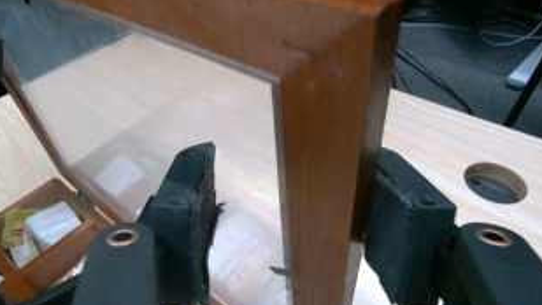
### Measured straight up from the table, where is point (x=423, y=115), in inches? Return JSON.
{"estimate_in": 0.0}

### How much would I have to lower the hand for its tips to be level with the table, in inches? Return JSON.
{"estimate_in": 7.4}

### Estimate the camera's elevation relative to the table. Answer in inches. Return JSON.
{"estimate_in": 10.5}

